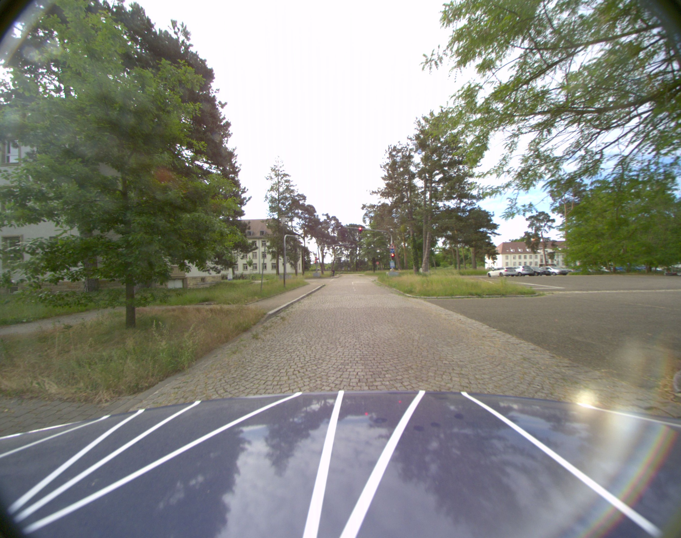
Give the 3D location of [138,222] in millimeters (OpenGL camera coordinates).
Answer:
(-4205, 1016, -4950)

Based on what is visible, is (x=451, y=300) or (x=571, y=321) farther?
(x=451, y=300)

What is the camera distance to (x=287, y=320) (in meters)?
8.29

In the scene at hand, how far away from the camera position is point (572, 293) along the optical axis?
554 inches

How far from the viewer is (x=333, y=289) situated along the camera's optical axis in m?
20.4

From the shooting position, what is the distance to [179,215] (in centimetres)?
589

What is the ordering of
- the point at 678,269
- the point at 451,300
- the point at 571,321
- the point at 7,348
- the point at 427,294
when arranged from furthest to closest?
the point at 678,269
the point at 427,294
the point at 451,300
the point at 571,321
the point at 7,348

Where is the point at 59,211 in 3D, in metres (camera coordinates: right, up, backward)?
(-6.01, 1.29, -5.10)

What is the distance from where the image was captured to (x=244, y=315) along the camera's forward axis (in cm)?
754

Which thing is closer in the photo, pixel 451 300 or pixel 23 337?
pixel 23 337

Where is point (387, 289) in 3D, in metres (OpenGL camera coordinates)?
(3.99, -1.52, -20.83)

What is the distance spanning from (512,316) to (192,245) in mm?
10705

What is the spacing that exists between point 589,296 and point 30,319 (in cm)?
2326

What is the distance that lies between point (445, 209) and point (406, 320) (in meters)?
28.9

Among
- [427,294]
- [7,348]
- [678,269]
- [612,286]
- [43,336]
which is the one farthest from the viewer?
[678,269]

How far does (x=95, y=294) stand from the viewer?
44.3ft

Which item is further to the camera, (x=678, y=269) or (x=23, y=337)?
(x=678, y=269)

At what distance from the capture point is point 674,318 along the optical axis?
23.4 feet

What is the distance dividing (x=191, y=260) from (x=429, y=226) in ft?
82.4

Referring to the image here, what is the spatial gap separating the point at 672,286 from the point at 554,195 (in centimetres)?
2247

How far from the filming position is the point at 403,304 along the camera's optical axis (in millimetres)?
11329

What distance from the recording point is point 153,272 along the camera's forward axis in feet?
18.8

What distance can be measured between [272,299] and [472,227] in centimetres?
2543
